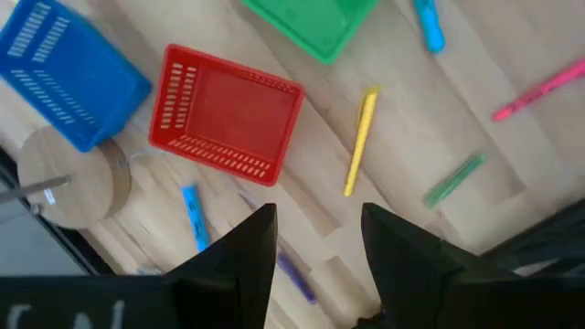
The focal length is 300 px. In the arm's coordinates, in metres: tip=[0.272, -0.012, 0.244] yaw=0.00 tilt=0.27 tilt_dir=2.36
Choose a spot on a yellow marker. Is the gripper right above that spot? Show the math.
Yellow marker: at (361, 141)
Going straight down, the gripper lands at: (344, 149)
Gap right in the image ≈ 0.019 m
Gap up in the image ≈ 0.011 m
Image right, in the arm's axes = (cos(yaw), sin(yaw)) = (cos(0.00), sin(0.00)) = (1.000, 0.000)
Image up, in the arm's axes = (-sin(yaw), cos(yaw)) = (0.000, 1.000)
Move = gap right × image right + gap up × image up = 0.019 × (1.000, 0.000) + 0.011 × (0.000, 1.000) = (0.019, 0.011) m
New position = tip + move = (0.272, -0.012) + (0.019, 0.011) = (0.291, -0.001) m
Length of the move = √(0.019² + 0.011²) = 0.022 m
Lined up (within 0.02 m)? 0.022 ≥ 0.02, so no
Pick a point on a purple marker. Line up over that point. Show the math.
Purple marker: at (294, 275)
Going straight down, the gripper lands at: (344, 149)
Gap right in the image ≈ -0.062 m
Gap up in the image ≈ -0.171 m
Image right, in the arm's axes = (cos(yaw), sin(yaw)) = (cos(0.00), sin(0.00)) = (1.000, 0.000)
Image up, in the arm's axes = (-sin(yaw), cos(yaw)) = (0.000, 1.000)
Move = gap right × image right + gap up × image up = -0.062 × (1.000, 0.000) + (-0.171) × (0.000, 1.000) = (-0.062, -0.171) m
New position = tip + move = (0.272, -0.012) + (-0.062, -0.171) = (0.210, -0.183) m
Length of the move = √((-0.062)² + (-0.171)²) = 0.182 m
Lined up before the move (within 0.02 m)? 0.182 ≥ 0.02, so no
